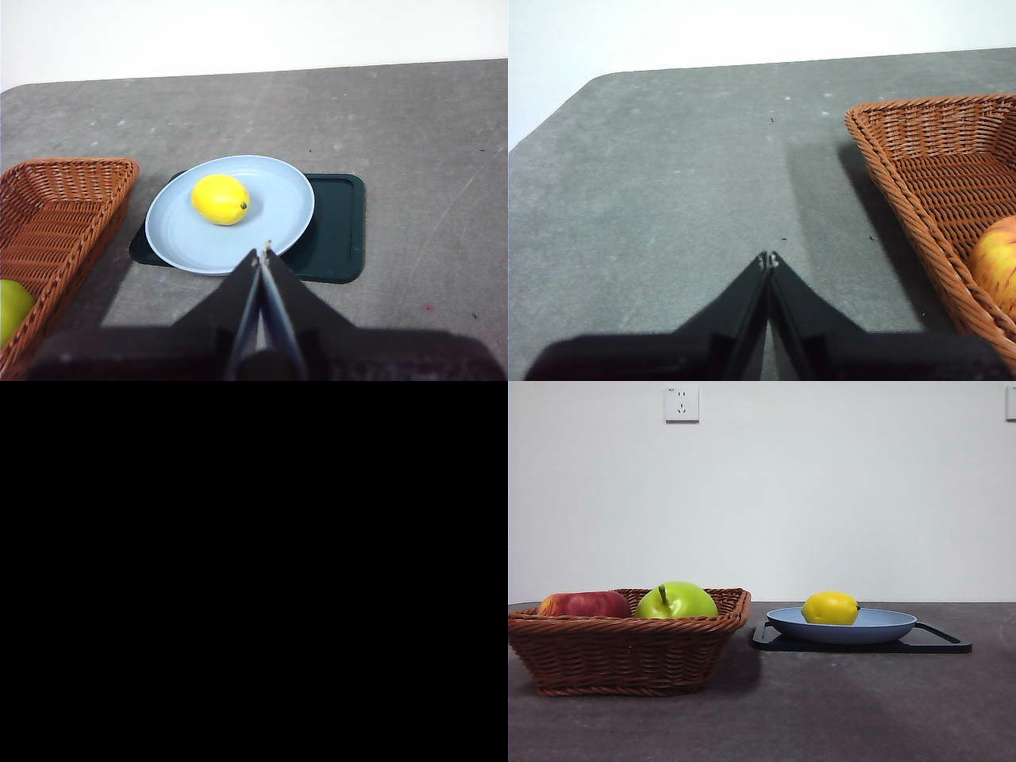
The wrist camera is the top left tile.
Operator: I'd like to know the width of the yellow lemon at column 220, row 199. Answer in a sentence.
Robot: Width-wise, the yellow lemon at column 220, row 199 comes in at 6.5cm.
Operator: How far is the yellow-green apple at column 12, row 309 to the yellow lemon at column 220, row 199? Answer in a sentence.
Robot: The direct distance between the yellow-green apple at column 12, row 309 and the yellow lemon at column 220, row 199 works out to 21.0cm.
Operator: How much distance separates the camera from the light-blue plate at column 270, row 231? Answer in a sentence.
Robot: The camera's distance to the light-blue plate at column 270, row 231 comes out to 40.4cm.
